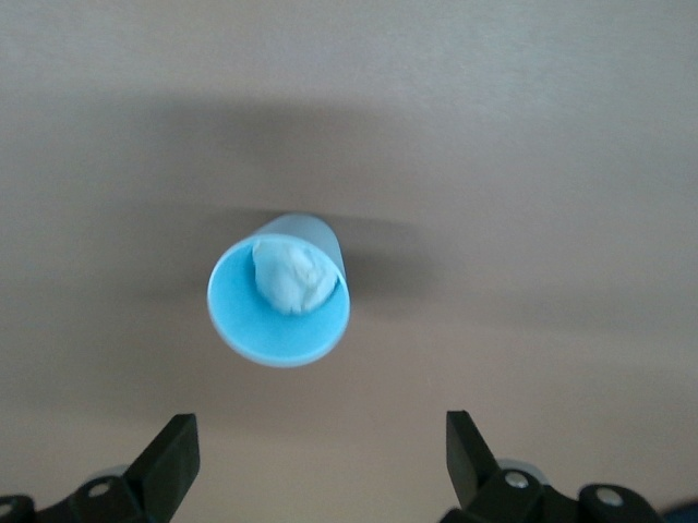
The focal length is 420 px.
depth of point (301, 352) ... 24.1 cm
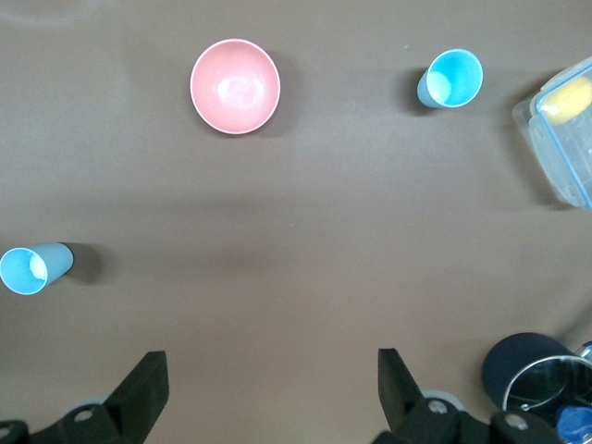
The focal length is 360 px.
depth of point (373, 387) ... 67.2 cm
